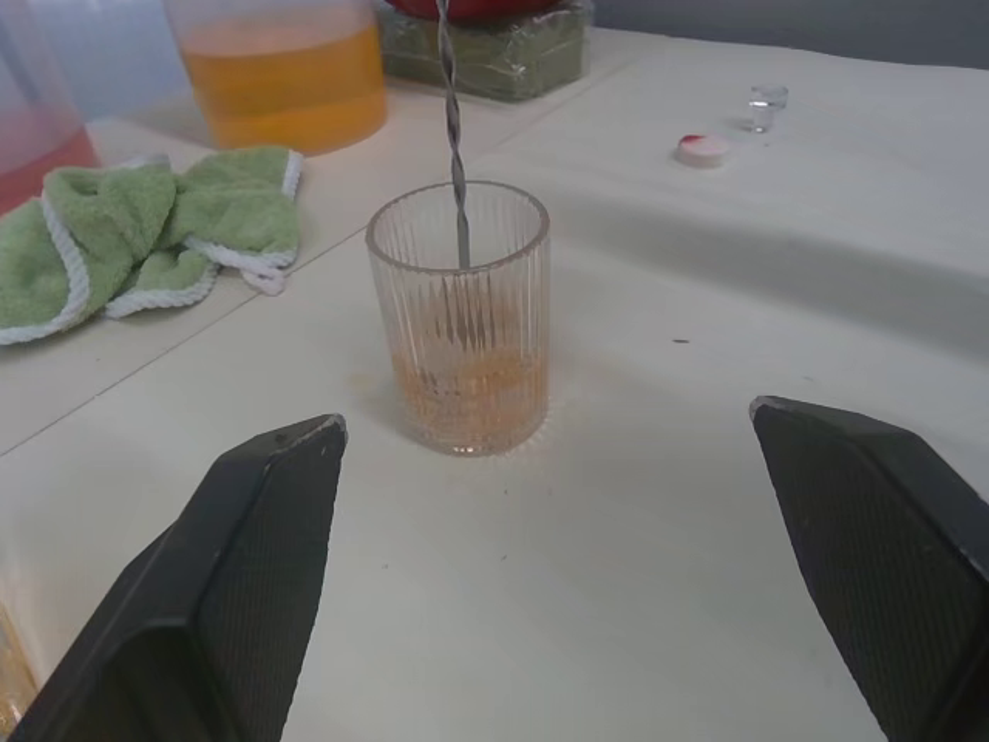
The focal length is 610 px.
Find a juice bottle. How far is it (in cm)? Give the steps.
Location: (303, 99)
Edges: (190, 77), (382, 77)
Size in pixels = 382 − 190 = 192 px
True size ≈ 14.8 cm
Depth = focal length × true size ÷ size in pixels = 610 × 14.8 ÷ 192 = 47.0 cm
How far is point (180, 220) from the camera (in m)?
0.360
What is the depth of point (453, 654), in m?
0.199
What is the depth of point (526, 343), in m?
0.239
